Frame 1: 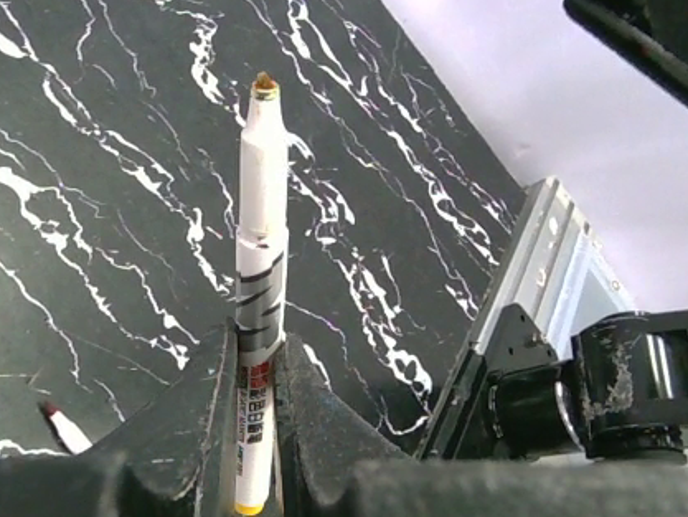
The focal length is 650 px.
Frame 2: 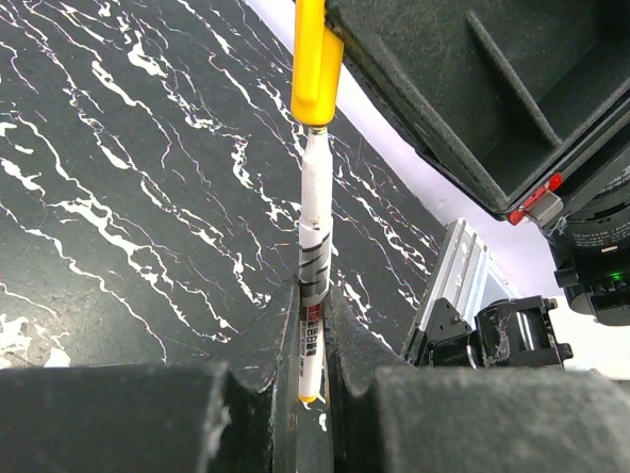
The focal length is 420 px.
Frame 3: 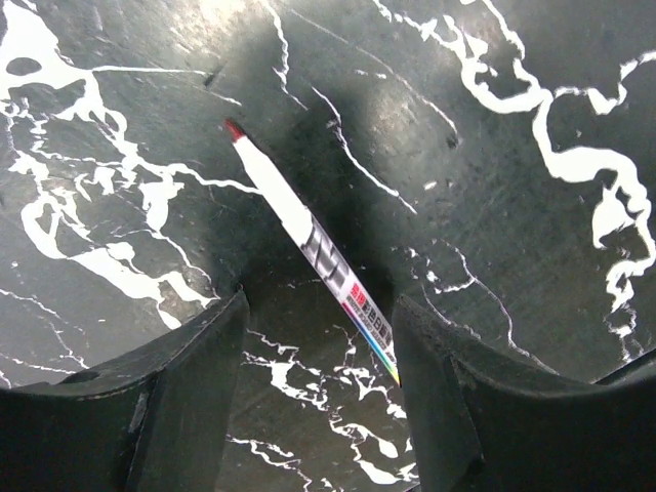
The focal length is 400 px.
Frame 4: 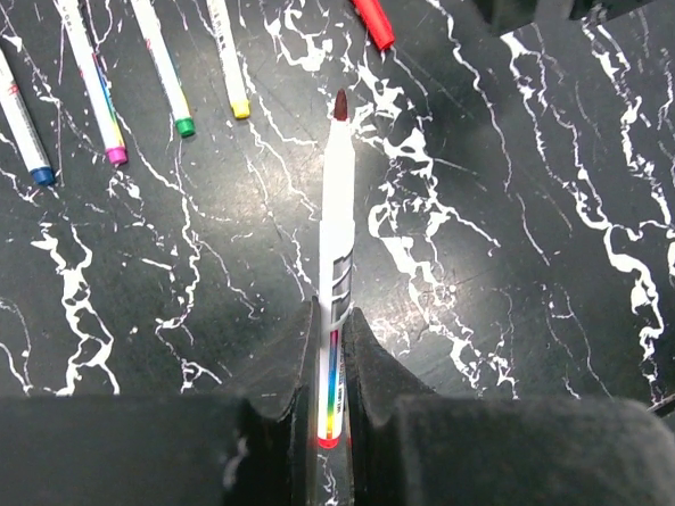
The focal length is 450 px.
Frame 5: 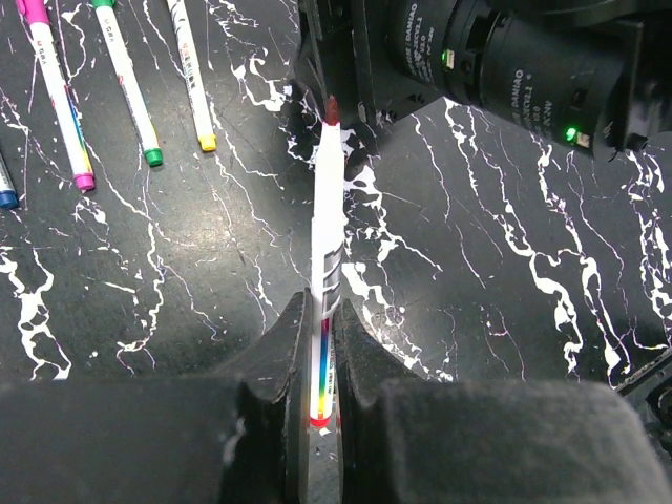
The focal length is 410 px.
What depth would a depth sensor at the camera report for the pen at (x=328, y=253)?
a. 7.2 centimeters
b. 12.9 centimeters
b. 12.9 centimeters
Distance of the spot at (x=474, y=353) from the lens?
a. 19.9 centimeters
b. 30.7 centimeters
b. 30.7 centimeters
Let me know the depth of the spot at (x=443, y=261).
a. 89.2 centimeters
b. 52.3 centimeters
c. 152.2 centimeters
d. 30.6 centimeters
d. 30.6 centimeters
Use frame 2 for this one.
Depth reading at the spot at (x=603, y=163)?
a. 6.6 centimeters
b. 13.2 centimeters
b. 13.2 centimeters
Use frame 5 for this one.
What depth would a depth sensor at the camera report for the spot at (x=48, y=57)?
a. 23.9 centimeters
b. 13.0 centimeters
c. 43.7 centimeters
a. 23.9 centimeters
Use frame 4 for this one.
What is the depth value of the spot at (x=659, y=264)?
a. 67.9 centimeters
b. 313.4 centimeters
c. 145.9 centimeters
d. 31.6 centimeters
d. 31.6 centimeters
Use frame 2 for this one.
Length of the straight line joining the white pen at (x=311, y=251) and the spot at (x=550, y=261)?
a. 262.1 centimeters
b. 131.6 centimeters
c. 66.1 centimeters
c. 66.1 centimeters
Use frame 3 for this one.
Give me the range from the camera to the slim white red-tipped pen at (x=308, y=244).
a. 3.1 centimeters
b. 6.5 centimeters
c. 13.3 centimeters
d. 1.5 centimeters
c. 13.3 centimeters
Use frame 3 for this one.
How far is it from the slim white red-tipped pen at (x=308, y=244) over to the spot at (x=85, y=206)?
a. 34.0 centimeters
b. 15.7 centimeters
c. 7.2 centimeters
c. 7.2 centimeters
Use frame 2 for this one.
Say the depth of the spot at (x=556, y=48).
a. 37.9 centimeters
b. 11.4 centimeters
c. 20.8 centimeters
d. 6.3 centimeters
b. 11.4 centimeters
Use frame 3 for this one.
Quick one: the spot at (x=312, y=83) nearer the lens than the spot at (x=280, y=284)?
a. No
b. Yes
b. Yes
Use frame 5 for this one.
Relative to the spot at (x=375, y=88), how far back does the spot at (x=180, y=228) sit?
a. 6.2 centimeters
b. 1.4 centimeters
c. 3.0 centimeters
a. 6.2 centimeters
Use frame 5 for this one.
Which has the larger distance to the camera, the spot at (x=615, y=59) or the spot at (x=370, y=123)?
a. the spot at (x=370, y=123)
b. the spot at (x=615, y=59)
a. the spot at (x=370, y=123)
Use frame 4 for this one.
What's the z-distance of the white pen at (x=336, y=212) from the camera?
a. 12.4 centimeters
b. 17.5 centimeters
a. 12.4 centimeters
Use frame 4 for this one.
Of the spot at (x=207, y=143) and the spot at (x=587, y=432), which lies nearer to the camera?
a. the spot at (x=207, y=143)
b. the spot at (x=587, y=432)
b. the spot at (x=587, y=432)
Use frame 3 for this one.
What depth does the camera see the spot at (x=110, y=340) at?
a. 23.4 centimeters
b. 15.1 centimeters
b. 15.1 centimeters
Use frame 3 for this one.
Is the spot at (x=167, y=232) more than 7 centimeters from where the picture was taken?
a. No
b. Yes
b. Yes
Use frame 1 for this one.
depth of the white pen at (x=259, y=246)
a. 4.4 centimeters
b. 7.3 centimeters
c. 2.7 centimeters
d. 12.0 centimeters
d. 12.0 centimeters
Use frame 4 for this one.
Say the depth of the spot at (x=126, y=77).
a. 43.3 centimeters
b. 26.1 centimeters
b. 26.1 centimeters
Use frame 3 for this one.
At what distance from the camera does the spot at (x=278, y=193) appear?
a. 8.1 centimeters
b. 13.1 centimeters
b. 13.1 centimeters
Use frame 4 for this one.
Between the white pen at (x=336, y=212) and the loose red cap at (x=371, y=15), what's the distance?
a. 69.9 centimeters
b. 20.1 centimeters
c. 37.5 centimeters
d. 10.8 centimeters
b. 20.1 centimeters
